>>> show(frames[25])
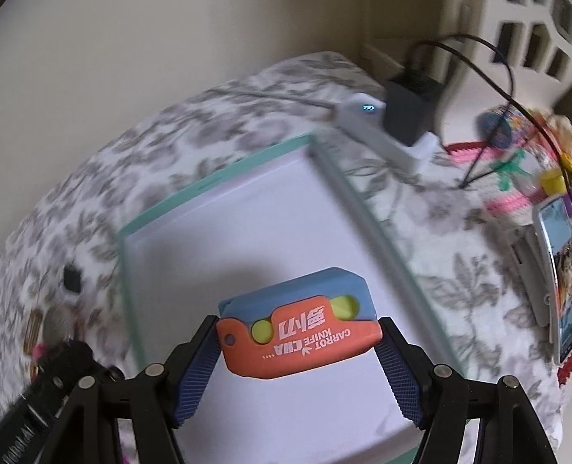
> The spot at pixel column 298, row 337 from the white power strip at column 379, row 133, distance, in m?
0.222 m.
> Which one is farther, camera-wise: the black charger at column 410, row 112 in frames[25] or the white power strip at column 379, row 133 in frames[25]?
The white power strip.
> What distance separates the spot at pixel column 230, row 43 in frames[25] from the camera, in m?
0.340 m.
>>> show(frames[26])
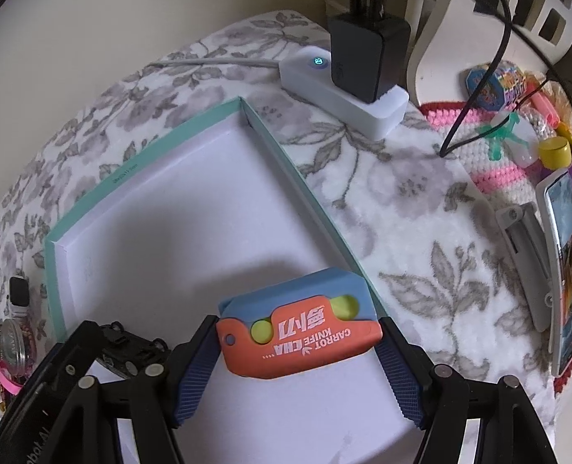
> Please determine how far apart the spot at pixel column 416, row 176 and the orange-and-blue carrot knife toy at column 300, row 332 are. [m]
0.148 m.
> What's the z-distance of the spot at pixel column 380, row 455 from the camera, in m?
0.110 m.
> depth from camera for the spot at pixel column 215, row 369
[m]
0.143 m.
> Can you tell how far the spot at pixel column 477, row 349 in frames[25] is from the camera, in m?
0.155 m.
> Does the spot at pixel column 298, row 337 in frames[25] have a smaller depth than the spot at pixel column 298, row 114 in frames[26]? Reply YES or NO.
YES.
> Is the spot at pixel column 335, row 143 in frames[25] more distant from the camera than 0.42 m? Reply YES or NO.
NO.
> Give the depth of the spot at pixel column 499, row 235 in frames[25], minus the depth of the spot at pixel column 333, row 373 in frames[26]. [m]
0.060 m.
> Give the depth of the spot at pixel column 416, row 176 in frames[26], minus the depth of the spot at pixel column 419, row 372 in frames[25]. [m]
0.109 m.
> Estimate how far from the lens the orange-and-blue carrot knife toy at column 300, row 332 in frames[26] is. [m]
0.099 m.
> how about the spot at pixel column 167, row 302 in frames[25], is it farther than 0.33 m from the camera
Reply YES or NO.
NO.
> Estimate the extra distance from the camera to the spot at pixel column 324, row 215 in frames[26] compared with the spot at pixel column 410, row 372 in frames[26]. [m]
0.072 m.
